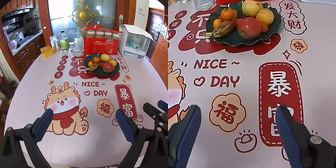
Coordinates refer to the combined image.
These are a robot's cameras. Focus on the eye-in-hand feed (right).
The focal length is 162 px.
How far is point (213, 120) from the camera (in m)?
0.330
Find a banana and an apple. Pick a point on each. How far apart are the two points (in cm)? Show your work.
Banana: at (223, 29), depth ≈ 45.9 cm
Apple: at (249, 27), depth ≈ 41.9 cm
Difference across the image ≈ 7.4 cm
Depth difference = 45.9 − 41.9 = 4.0 cm
Distance = √(difference across the image² + depth difference²) = √(7.4² + 4.0²) = 8.4 cm
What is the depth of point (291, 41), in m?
0.447
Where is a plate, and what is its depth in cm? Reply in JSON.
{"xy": [277, 27], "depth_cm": 45.5}
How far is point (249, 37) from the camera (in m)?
0.432
